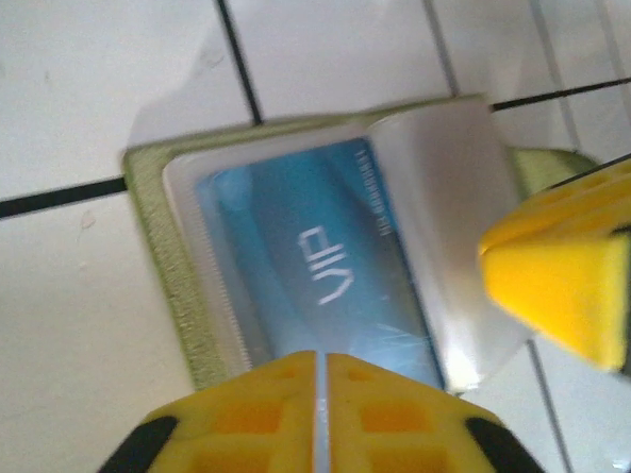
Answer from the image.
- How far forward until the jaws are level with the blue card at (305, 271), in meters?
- 0.027 metres
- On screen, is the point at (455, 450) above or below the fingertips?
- below
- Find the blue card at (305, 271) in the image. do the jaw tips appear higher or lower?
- lower
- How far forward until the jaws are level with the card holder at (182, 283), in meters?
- 0.017 metres
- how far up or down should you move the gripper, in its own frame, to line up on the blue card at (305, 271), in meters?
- 0.009 metres up
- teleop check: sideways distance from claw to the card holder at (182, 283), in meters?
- 0.034 metres to the left
